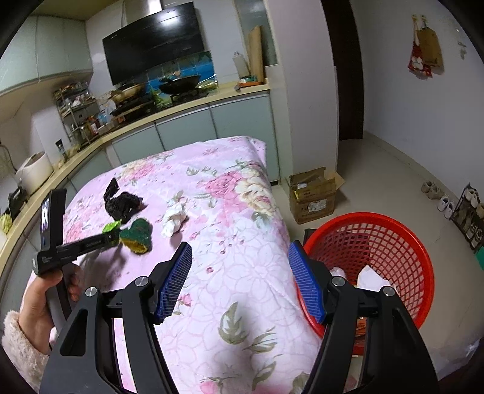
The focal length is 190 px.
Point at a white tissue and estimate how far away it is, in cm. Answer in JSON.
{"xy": [175, 214], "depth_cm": 27.0}
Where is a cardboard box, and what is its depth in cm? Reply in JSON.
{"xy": [313, 189], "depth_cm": 97.2}
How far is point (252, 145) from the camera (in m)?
0.517
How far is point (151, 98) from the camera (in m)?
1.257
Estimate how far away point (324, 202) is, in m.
1.025
